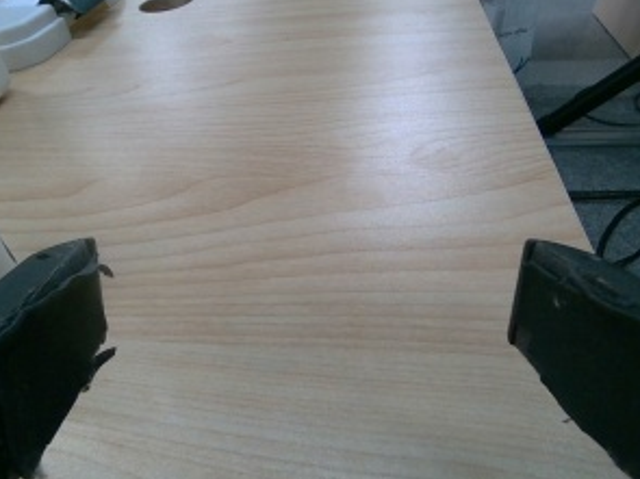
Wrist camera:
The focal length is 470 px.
Q1. Quick one: the spot at <250, 72> nearer the lens than the spot at <270, 256>?
A1. no

Q2. The spot at <582, 55> is how far from the camera? I need it in inches. Roughly is fine.
A2. Relative to the camera, the spot at <582, 55> sits at a depth of 64 in.

Q3. camera to the spot at <250, 146> distance pls
I need it in inches. Roughly is fine.
A3. From where the picture was taken, the spot at <250, 146> is about 9 in away.

Q4. What's the distance from my viewpoint to the spot at <272, 92>? I need it in inches. Roughly is fine.
A4. From the viewpoint of this photo, the spot at <272, 92> is 10 in away.

Q5. How far off is the spot at <1, 222> from whoever took this picture? I need it in inches. Roughly is fine.
A5. The spot at <1, 222> sits 8 in from the camera.

